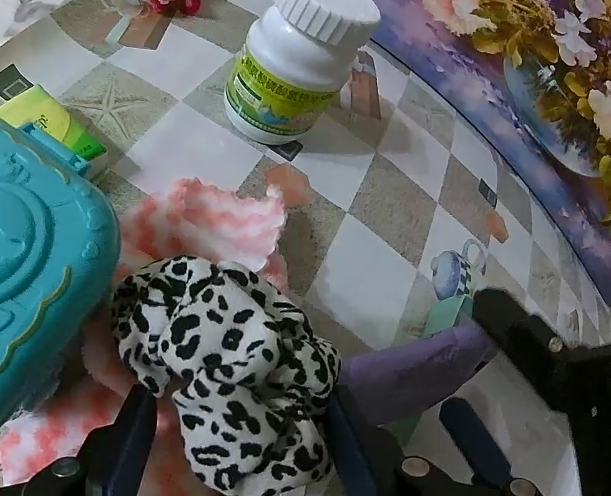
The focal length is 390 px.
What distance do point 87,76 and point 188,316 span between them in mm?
190

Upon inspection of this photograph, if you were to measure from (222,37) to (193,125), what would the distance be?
98mm

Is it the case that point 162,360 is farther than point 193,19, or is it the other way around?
point 193,19

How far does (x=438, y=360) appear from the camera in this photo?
137 mm

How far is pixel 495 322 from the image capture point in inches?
5.00

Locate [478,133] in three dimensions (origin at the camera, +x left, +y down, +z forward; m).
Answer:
(-0.187, -0.124, 0.368)

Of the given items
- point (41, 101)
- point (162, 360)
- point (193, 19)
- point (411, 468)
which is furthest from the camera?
point (193, 19)

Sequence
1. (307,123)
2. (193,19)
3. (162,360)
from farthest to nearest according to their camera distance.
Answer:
(193,19), (307,123), (162,360)

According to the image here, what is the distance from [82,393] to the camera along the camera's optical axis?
0.124 m

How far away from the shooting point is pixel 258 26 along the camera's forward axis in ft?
0.567

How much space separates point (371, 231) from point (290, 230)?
0.057m

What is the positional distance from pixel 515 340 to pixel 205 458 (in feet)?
0.355

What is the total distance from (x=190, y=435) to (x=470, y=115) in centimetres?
39.4

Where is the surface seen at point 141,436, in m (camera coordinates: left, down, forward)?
(0.042, 0.049, 0.085)

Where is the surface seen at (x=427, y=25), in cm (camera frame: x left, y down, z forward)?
(-12.7, -21.9, 31.8)

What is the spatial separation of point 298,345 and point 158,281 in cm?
4.5

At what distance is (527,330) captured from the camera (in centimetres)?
11.4

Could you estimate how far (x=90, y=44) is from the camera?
0.660 feet

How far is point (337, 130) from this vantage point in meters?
0.265

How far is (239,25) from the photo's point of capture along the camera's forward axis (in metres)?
0.270

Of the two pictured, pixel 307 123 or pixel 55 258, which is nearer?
pixel 55 258

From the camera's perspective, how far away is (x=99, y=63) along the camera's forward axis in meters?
0.200
